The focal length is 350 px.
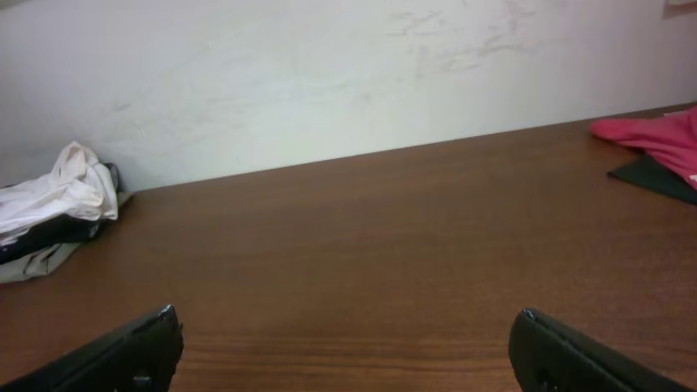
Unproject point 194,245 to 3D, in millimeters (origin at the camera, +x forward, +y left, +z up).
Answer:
(497, 213, -72)

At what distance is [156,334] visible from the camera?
0.083m

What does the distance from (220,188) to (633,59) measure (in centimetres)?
68.8

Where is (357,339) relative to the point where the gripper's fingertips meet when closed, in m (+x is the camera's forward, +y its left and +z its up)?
(0.204, -0.011, -0.088)

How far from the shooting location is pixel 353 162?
614 millimetres

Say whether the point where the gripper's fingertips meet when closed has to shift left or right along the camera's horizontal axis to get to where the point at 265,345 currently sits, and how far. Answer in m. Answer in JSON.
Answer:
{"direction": "left", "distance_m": 0.072}

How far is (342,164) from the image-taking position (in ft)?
2.023

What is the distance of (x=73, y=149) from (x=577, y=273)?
0.799 m

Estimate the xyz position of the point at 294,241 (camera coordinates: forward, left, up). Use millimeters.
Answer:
(449, 64, -59)

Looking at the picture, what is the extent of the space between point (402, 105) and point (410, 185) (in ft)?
0.528

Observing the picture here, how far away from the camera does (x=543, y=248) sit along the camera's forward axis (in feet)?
1.103

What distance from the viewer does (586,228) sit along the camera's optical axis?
34.7 cm

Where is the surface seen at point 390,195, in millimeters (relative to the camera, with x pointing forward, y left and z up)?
(490, -62, -1)

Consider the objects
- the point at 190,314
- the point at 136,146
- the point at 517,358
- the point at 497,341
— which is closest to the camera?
the point at 517,358

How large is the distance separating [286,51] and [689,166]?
538 mm

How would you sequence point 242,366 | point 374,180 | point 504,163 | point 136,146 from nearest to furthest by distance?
point 242,366 < point 504,163 < point 374,180 < point 136,146

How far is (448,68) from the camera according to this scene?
54.8 centimetres

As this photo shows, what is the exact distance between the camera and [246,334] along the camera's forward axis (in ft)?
1.090

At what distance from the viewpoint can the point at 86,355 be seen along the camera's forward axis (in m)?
0.064

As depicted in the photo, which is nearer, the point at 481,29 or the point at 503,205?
the point at 503,205

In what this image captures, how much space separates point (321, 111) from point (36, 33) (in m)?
0.502

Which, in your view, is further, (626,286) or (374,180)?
(374,180)

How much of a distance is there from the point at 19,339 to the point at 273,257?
30.6cm

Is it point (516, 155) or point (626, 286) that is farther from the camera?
point (516, 155)

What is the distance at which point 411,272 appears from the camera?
35.2 cm

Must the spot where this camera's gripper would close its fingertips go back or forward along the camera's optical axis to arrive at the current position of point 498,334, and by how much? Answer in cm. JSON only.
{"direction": "forward", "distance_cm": 17.7}

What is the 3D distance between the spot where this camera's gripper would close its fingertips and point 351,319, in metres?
0.238
